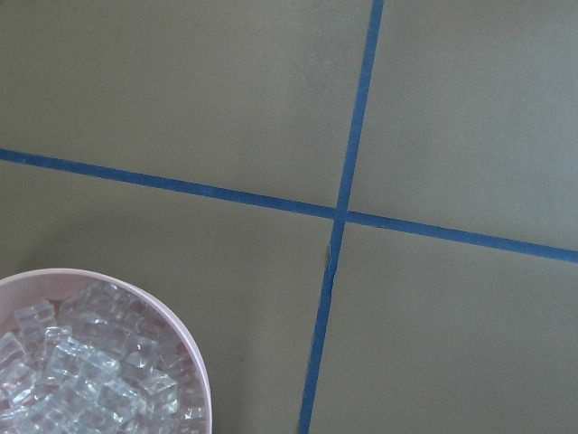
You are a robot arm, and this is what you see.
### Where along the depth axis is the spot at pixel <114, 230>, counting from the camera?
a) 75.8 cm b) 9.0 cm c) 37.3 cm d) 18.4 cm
c

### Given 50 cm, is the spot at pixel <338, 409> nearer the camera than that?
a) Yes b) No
a

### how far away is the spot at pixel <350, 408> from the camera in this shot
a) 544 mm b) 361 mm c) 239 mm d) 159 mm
b

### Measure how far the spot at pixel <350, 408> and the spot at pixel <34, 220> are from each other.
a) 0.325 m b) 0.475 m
a

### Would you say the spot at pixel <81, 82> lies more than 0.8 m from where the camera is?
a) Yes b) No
b

